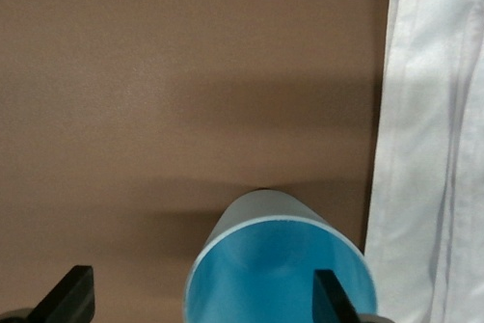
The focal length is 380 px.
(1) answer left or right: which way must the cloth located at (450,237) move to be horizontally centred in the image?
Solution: left
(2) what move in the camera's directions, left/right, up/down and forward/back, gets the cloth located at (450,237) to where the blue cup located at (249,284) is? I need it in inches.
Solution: left by 4.7, down by 1.0, back by 0.1
